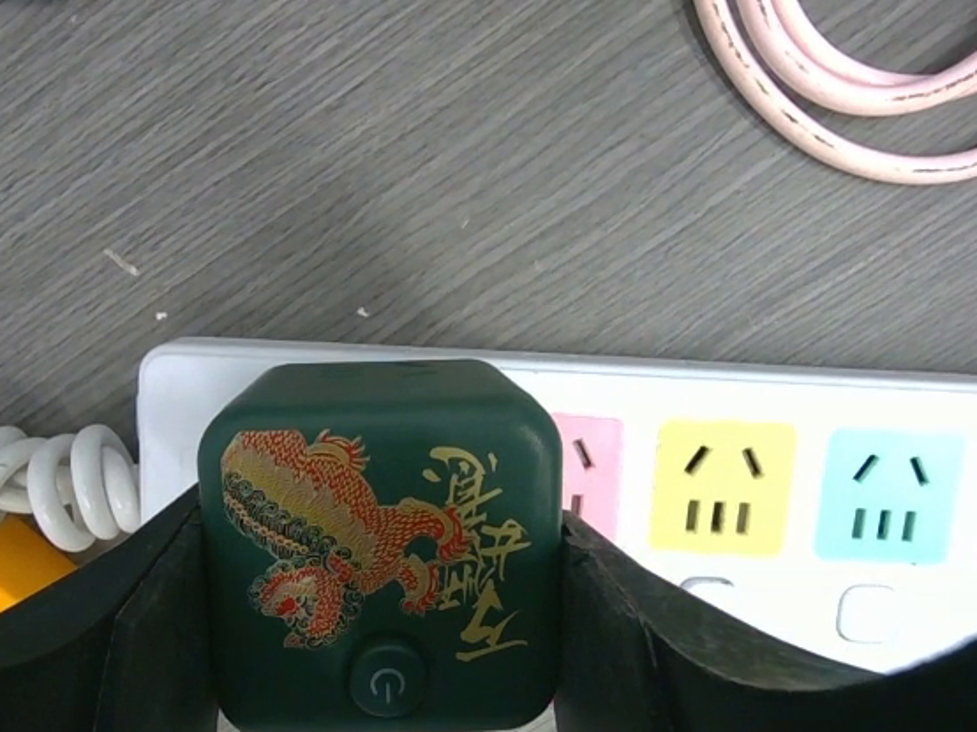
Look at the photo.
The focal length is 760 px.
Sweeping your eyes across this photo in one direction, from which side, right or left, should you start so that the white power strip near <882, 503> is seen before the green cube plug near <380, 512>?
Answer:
right
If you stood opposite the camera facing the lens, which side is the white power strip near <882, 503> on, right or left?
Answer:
left
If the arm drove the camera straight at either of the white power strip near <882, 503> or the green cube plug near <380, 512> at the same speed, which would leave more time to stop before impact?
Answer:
the white power strip
